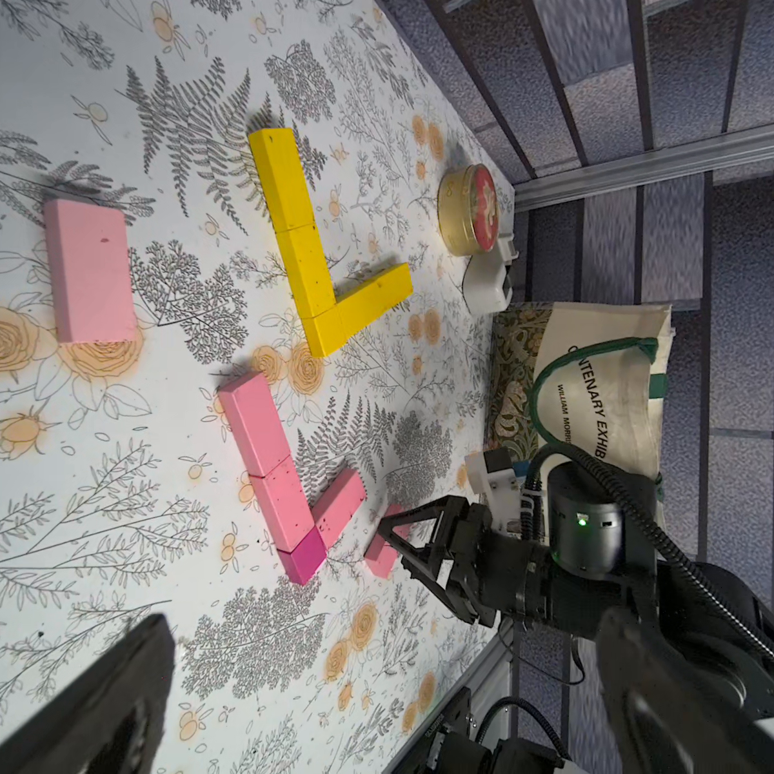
If the gripper's shell got scuffed by the pink block at pixel (87, 235), which side, right or left in the camera's view, would the scuff least likely be on?
[1] right
[2] left

1

If my eyes are on the pink block at pixel (87, 235) and I'm where the camera is, should I glance right or left to spot the matte pink brick at pixel (341, 498)?
[1] right
[2] left

1

Suppose the pink block at pixel (87, 235) and the matte pink brick at pixel (341, 498) traded spots. Would the pink block at pixel (87, 235) then be nearer the camera than the matte pink brick at pixel (341, 498)?
[1] no
[2] yes

1

